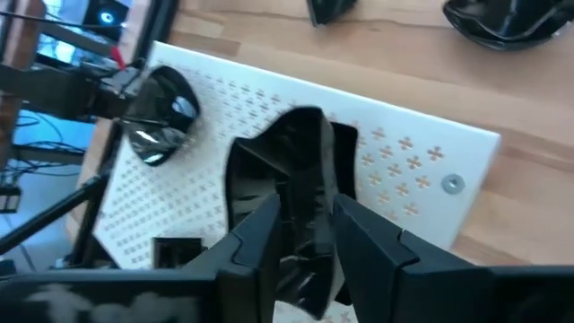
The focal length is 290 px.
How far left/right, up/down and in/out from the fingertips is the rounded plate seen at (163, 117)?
Move the gripper 11cm left, 0cm up and 15cm forward.
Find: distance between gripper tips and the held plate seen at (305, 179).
4cm from the fingertips.
